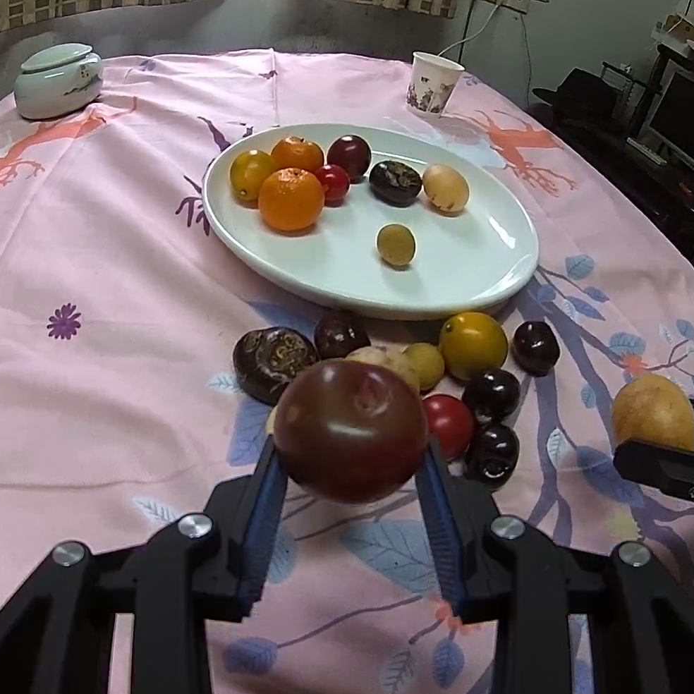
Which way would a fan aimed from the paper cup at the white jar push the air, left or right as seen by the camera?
left

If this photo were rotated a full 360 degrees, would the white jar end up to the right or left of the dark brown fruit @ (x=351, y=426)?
left

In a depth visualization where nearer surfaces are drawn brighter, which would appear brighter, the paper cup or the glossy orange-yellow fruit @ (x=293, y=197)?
the glossy orange-yellow fruit

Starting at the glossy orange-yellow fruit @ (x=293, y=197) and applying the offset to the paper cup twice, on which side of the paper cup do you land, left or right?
right

